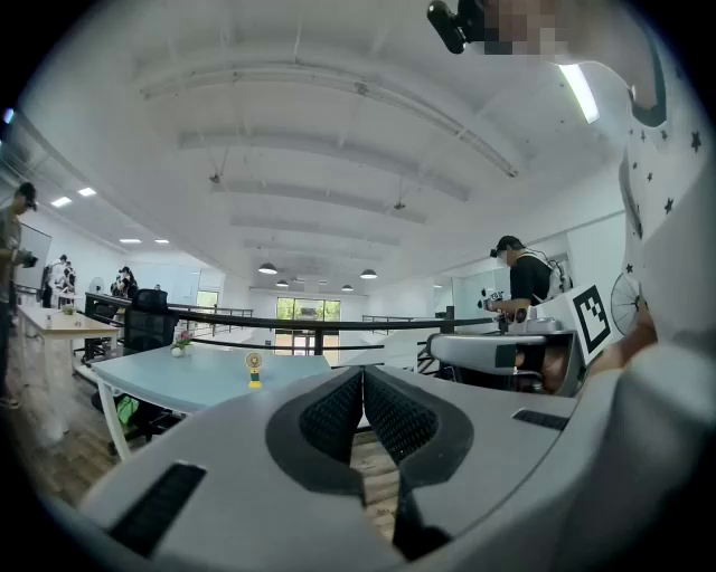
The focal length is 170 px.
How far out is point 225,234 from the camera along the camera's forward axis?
3.881 metres

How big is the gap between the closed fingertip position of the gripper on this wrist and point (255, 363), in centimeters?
75.6

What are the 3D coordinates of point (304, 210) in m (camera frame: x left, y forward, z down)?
(1.375, 4.036, -1.898)

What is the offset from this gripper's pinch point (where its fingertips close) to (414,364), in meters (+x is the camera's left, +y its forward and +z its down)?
(-0.504, 1.312, 0.685)

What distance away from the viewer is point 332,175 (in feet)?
9.652

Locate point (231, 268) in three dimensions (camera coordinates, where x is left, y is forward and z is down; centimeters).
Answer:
(396.1, 453.2, -48.8)

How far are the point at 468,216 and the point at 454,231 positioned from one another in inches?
20.68

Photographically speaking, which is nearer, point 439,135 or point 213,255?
point 439,135

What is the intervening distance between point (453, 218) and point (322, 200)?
3.255 m

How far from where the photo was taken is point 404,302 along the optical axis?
528.2 centimetres

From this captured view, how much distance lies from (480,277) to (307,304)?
243.80 inches

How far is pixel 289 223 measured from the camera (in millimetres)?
4541

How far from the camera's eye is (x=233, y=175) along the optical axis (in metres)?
2.611

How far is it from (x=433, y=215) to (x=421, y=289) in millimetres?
2125

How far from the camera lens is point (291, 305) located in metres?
6.490

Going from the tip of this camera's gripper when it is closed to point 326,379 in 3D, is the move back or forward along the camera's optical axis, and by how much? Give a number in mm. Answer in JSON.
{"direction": "back", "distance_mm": 20}

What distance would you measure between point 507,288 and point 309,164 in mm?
5413

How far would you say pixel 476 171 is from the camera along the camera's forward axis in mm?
2311

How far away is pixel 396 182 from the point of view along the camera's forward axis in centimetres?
303.3

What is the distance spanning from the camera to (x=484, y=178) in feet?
7.870

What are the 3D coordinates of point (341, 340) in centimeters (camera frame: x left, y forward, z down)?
(76.6, 750.6, 256.6)

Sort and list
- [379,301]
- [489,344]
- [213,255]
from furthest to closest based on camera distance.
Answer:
[379,301]
[213,255]
[489,344]

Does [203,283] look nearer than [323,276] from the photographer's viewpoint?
Yes

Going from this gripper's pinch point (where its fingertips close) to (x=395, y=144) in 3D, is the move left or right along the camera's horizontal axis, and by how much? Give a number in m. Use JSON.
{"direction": "right", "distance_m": 0.562}

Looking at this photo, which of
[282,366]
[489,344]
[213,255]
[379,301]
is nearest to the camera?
[489,344]

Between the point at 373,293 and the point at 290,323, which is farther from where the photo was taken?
the point at 373,293

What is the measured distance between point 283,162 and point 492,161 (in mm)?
3449
